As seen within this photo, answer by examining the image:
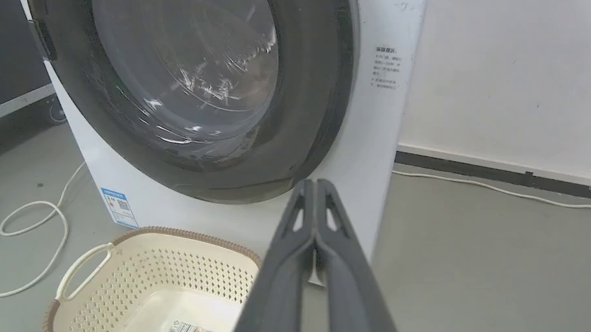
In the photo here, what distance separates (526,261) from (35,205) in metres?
1.264

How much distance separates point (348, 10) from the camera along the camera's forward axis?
0.975ft

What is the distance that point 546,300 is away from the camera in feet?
2.020

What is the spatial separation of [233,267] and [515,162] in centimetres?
82.9

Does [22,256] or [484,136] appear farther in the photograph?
[484,136]

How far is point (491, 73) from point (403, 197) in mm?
390

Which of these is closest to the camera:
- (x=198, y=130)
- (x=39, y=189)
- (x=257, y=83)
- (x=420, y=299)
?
(x=257, y=83)

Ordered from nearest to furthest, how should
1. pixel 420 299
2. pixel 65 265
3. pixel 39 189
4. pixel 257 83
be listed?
pixel 257 83, pixel 420 299, pixel 65 265, pixel 39 189

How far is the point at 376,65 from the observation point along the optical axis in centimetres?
35.6

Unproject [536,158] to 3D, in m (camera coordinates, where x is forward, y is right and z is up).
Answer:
(0.855, 0.676, 0.022)

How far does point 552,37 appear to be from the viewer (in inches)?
27.63

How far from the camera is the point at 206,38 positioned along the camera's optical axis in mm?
456

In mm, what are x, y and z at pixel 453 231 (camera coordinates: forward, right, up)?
(777, 395, -164)

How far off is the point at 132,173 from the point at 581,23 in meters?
1.017

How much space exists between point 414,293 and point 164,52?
0.642 metres

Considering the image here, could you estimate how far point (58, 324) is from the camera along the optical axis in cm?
45.9

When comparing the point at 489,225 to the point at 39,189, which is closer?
the point at 489,225

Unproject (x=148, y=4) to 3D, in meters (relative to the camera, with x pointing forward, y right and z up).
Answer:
(0.456, -0.208, 0.230)

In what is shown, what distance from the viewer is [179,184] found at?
51.8 centimetres

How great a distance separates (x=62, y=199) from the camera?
2.845ft

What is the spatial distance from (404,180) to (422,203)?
111 mm

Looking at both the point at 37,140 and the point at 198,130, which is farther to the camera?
the point at 37,140

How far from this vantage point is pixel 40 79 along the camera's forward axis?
3.697 feet
